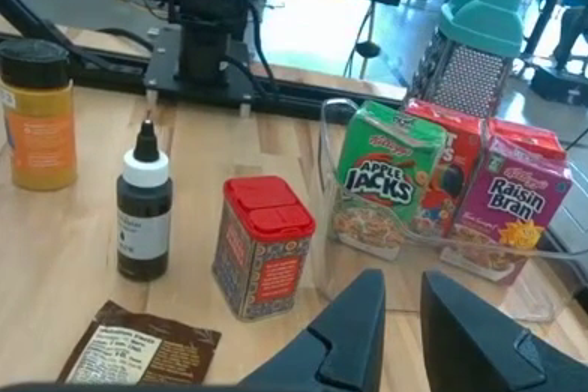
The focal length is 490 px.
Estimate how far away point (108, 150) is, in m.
0.47
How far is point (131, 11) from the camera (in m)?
0.81
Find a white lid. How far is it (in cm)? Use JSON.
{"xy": [144, 173], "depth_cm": 30.2}
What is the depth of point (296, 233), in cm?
31.7
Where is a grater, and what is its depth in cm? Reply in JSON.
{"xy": [474, 48], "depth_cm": 46.4}
